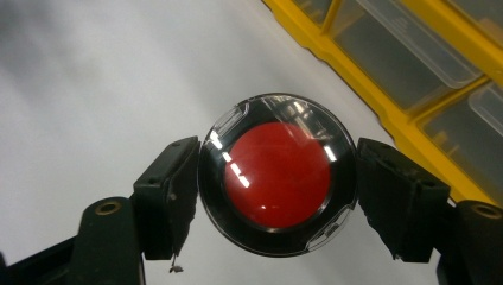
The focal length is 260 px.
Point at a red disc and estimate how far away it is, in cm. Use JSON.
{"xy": [277, 166], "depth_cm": 8.6}
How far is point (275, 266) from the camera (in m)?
0.226
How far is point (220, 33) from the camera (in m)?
0.291
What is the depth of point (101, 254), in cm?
5.1
